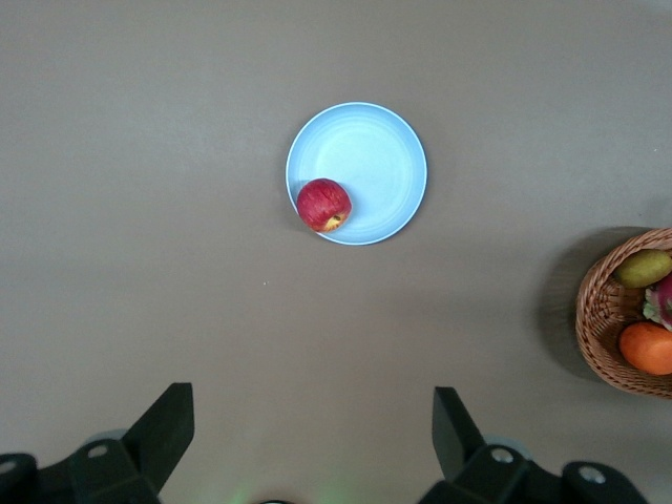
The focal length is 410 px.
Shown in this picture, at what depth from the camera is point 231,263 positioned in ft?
2.08

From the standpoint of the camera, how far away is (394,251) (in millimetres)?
621

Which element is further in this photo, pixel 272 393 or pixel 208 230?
pixel 272 393

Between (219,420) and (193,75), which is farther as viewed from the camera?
(219,420)

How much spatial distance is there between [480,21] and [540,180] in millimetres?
238

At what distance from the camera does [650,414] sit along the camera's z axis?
0.65 metres

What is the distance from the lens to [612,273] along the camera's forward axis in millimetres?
588

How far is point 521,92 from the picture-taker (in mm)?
574

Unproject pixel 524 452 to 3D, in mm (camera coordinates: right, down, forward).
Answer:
(308, 325, 672)

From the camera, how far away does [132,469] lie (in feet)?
0.31

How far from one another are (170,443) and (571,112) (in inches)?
25.51

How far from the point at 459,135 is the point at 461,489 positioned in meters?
0.57

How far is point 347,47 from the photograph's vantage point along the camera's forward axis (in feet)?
1.88

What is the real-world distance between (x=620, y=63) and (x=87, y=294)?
86.6 centimetres

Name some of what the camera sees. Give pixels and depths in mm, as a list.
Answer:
- red apple (323,205): 541 mm
- pale blue plate (373,158): 591 mm

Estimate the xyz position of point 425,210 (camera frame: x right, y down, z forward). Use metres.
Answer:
(0.129, -0.069, 0.609)

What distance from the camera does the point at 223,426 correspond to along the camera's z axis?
68.3cm
